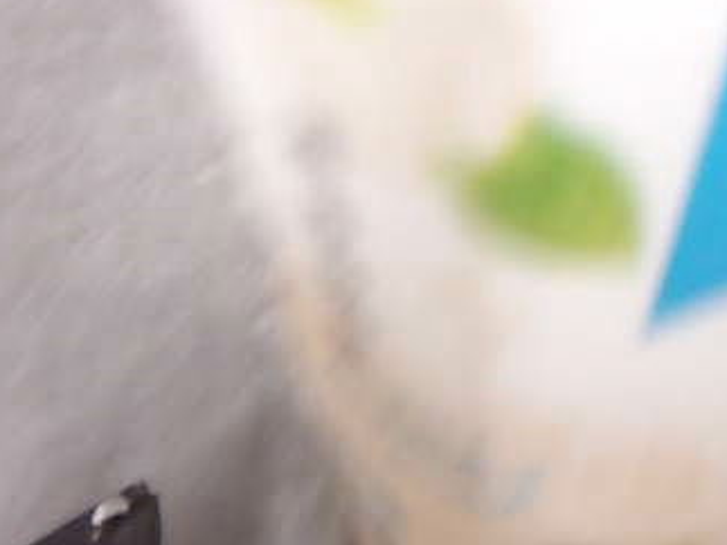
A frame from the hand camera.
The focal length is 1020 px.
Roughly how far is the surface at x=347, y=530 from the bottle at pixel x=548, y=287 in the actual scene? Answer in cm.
14.3 cm
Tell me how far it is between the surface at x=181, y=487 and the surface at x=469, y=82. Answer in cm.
16.5 cm
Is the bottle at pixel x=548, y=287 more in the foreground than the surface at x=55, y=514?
yes
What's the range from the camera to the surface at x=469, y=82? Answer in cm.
6.0 cm
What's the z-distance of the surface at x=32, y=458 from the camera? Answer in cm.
21.7 cm
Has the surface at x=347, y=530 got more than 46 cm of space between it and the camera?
no
